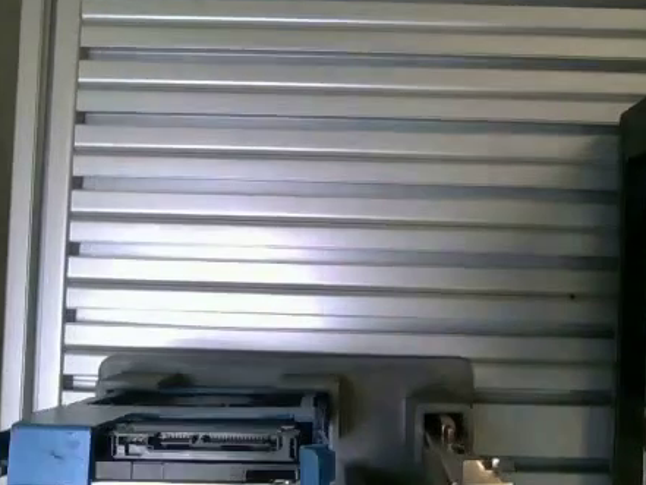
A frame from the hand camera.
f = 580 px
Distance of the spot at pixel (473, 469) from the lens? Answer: about 204 mm
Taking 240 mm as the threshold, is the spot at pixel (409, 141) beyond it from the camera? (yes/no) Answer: yes
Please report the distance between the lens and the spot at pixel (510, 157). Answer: about 349 mm
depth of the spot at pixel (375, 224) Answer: about 346 mm
